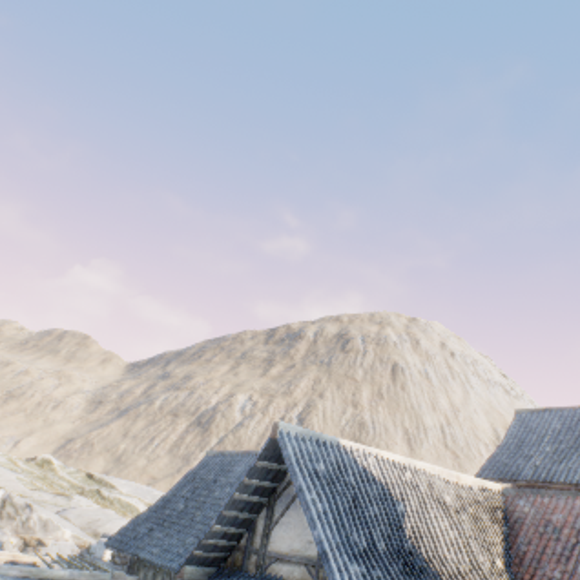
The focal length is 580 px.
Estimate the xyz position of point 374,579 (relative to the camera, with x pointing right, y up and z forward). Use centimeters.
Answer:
(141, -481, 906)

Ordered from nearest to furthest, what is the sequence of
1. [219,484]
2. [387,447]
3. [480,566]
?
[480,566] < [219,484] < [387,447]

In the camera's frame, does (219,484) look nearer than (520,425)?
Yes

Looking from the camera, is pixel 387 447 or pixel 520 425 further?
pixel 387 447

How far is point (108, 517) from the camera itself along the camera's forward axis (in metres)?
26.3

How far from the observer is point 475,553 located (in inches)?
464

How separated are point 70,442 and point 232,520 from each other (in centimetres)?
7681

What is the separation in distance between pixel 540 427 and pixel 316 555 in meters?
12.9

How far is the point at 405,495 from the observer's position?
11.9 m

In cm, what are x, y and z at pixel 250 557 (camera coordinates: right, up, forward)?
(-74, -550, 1155)

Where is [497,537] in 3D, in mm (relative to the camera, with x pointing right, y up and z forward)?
(4936, -5978, 12864)

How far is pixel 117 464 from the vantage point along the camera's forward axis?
75.0m

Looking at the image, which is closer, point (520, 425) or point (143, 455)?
point (520, 425)

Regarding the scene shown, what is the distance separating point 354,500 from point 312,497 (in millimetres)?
1070

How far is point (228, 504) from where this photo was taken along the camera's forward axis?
37.6 ft

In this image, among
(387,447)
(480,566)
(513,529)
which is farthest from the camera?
(387,447)

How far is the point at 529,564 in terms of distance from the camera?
1218 centimetres

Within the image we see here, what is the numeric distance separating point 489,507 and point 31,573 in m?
10.6

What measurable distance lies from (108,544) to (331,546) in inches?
363

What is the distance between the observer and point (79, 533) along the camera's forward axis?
2338 cm

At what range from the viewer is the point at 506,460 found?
18885 millimetres

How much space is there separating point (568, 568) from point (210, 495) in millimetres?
9221

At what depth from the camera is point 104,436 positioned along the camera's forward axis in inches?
3219
